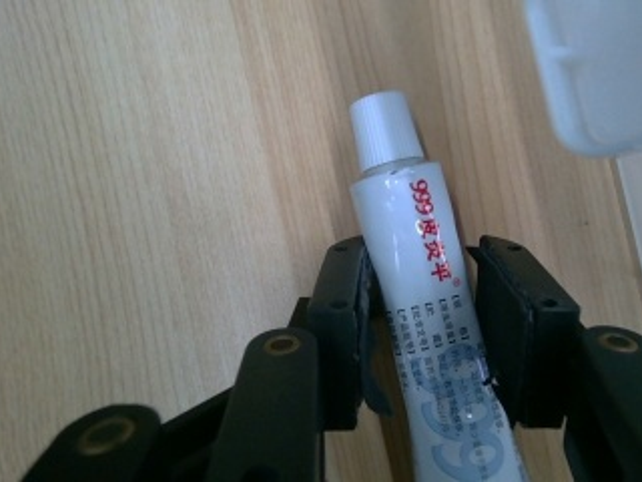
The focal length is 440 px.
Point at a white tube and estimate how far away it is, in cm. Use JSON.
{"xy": [428, 302], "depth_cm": 8.4}
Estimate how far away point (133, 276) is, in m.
0.108
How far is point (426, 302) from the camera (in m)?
0.084
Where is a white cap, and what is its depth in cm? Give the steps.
Pixel: (386, 127)
Edge pixels: (376, 92), (391, 161)
Apparent size = √((391 − 376)² + (161 − 92)²) = 71 px
Actual size ≈ 1.4 cm
Distance = focal length × actual size / apparent size = 440 × 1.4 / 71 = 8.7 cm
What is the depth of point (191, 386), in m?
0.107
